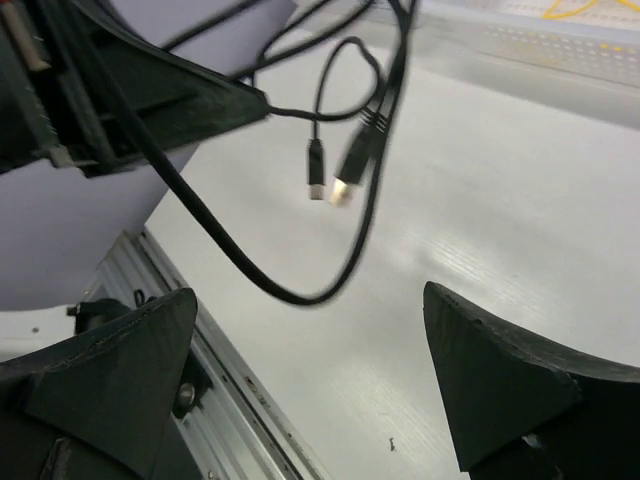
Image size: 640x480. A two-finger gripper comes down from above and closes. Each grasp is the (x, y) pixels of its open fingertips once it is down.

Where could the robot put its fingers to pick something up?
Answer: [[345, 250], [371, 262]]

